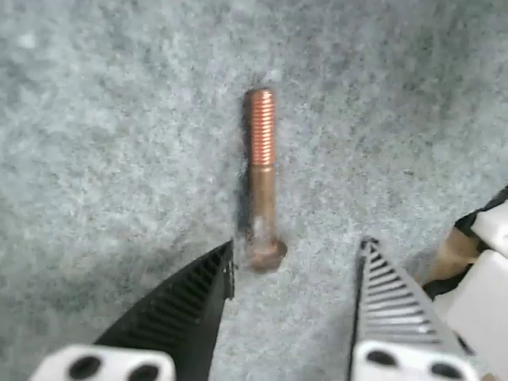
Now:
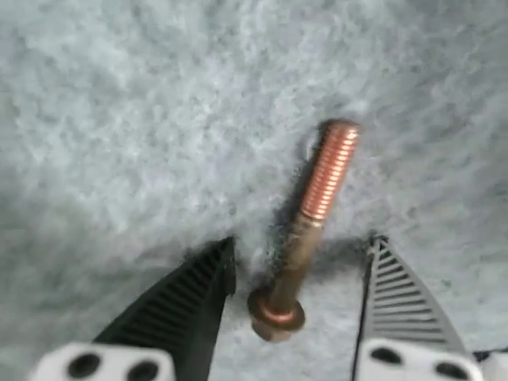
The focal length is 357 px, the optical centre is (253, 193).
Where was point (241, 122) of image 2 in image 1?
[200, 122]
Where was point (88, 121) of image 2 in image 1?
[102, 163]
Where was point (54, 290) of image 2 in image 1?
[128, 290]
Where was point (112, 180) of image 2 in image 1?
[133, 197]
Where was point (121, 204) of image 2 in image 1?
[146, 211]
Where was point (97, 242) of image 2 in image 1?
[142, 244]
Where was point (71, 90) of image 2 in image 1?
[82, 149]
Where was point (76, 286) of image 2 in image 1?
[141, 282]
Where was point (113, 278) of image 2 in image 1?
[163, 266]
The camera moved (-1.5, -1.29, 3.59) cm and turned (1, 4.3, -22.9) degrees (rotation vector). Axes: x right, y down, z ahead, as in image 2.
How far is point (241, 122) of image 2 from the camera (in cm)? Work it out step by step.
Same point in image 1: (200, 122)
Lens distortion: small
With the camera's turn undone = (200, 122) rotated by (-1, -4.3, 22.9) degrees = (204, 107)
Disparity in x = 204 - 241 = -37 px
Pixels from centre = 204 - 253 = -49 px
Depth = (focal length * move right - pixels from centre * move ahead) / disparity = (357 * (-1.5) - (-49) * 3.59) / (-37) = (-535.5 - (-175.91)) / (-37) = -359.59 / (-37) = 9.7 cm
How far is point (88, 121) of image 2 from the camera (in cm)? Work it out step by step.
Same point in image 1: (102, 163)
Lens distortion: small
With the camera's turn undone = (102, 163) rotated by (-1, -4.3, 22.9) degrees = (94, 105)
Disparity in y = 105 - 121 = -16 px
Pixels from centre = 105 - 193 = -88 px
Depth = (focal length * move down - pixels from centre * move ahead) / disparity = (357 * (-1.29) - (-88) * 3.59) / (-16) = (-460.53 - (-315.92)) / (-16) = -144.61 / (-16) = 9.0 cm
